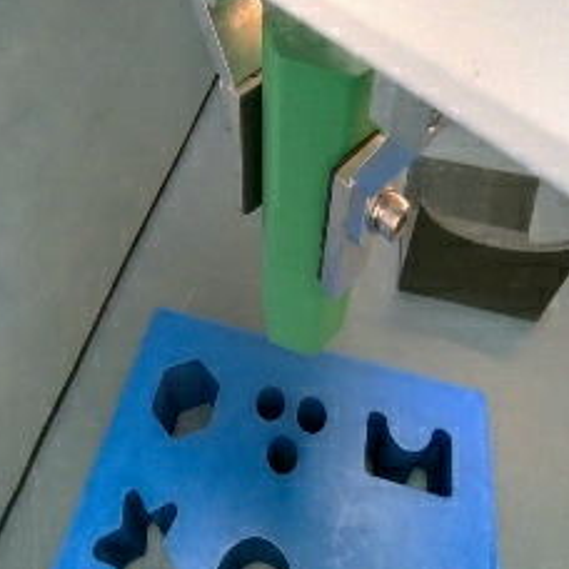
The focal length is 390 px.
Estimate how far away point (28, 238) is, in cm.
30.4
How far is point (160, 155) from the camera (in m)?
0.42
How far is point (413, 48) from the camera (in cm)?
6.8
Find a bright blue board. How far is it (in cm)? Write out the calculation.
Position in the image: (323, 495)
Edge pixels: (93, 469), (490, 469)
Span in the image = 490 - 93 = 397 px
Physical span ~ 23.3 cm
Depth = focal length * physical span / span in the image = 390 * 23.3 / 397 = 22.9 cm
